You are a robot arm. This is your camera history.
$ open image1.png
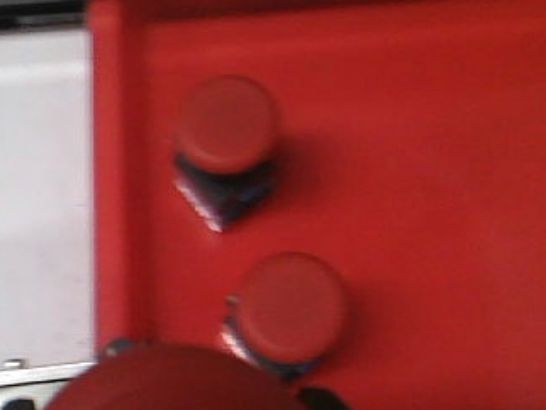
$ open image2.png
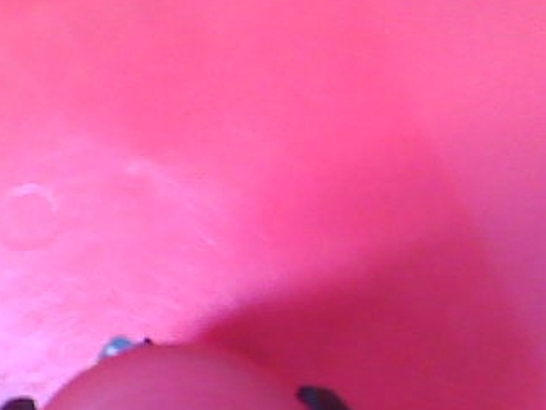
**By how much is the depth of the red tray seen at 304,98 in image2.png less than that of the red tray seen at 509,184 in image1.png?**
181 mm

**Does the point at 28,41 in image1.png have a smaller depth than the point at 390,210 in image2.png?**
nope

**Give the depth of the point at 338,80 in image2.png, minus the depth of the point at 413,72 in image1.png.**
-196 mm

